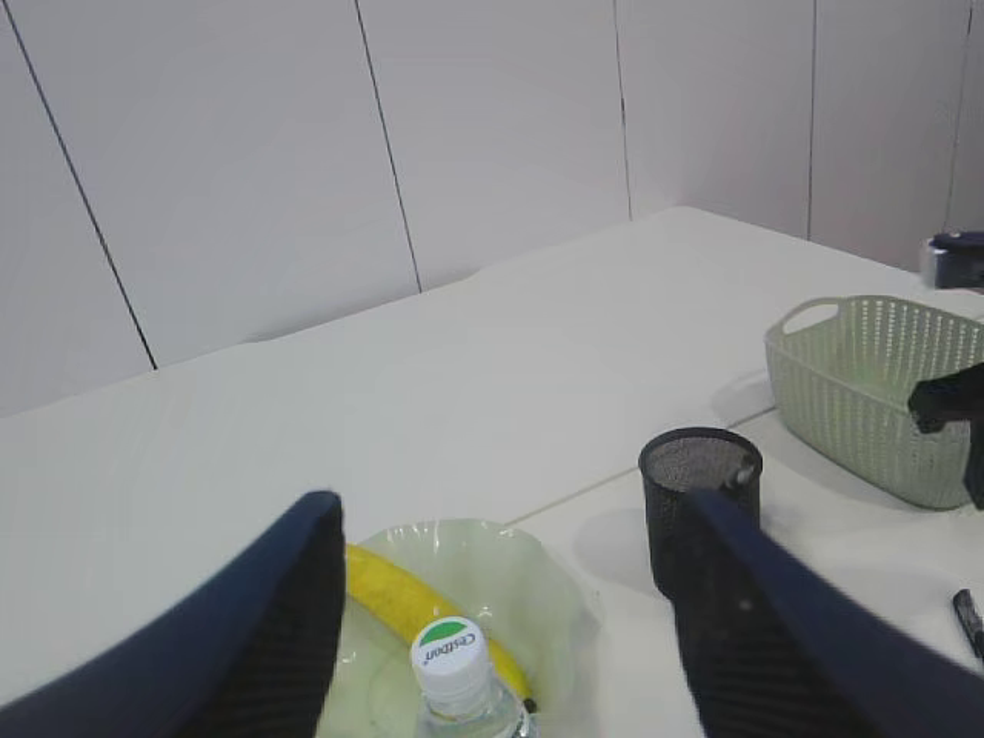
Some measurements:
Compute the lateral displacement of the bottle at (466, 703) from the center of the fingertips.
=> 1.4 cm left.
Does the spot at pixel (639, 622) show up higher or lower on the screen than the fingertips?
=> Lower.
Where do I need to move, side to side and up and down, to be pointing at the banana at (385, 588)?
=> 8.0 cm left; 27.9 cm down.
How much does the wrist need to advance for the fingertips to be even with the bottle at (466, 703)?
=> About 13.9 cm.
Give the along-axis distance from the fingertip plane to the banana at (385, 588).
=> About 33.4 cm.
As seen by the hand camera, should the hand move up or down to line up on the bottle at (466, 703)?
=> Down.
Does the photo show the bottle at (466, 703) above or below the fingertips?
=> Below.
